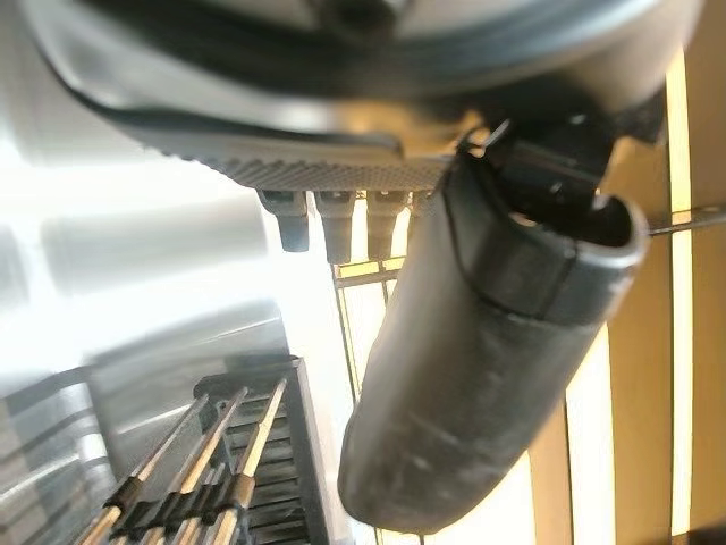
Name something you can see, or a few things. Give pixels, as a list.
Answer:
- black dish rack (228,464)

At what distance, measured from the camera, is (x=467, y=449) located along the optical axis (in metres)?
0.07

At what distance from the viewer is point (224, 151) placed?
6.5 centimetres

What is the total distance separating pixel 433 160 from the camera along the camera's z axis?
0.06 m

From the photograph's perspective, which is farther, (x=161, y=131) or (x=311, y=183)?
(x=311, y=183)

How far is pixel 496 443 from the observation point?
0.07 meters

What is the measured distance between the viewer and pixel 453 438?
0.07 meters

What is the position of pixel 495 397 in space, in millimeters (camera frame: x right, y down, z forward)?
(21, 20, 62)

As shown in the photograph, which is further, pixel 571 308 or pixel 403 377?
pixel 403 377

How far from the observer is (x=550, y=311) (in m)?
0.05

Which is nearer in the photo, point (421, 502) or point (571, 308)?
point (571, 308)

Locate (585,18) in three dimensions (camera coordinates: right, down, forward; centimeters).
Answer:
(2.4, -3.1, 3.9)

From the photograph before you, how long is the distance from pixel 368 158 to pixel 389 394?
1.90 inches

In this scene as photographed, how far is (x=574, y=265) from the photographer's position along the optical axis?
0.05m

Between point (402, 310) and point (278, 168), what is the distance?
39 millimetres

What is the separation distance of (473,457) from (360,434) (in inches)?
1.13

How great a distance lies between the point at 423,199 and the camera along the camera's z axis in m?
0.09
